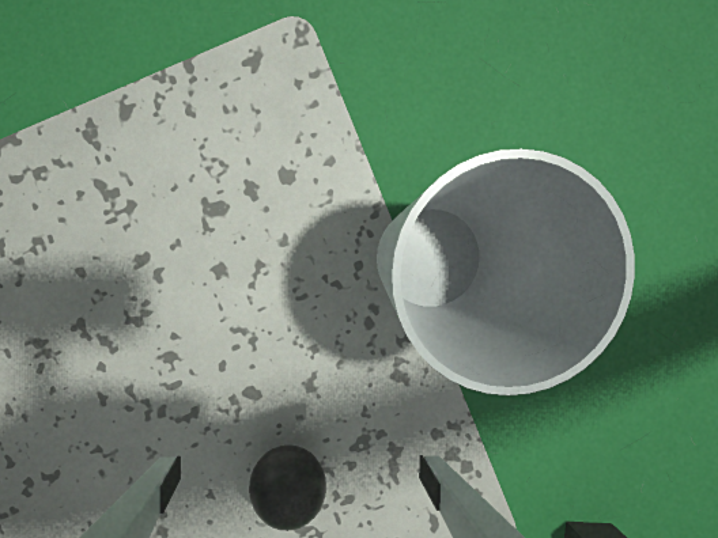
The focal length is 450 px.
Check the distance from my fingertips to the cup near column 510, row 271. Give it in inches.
5.7 inches

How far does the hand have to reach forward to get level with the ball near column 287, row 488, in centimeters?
7.1 centimeters

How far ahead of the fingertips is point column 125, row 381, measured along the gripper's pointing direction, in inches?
4.3 inches

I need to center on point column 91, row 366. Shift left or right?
left

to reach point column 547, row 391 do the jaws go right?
yes

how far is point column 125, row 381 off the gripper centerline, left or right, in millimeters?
left: 101 millimeters

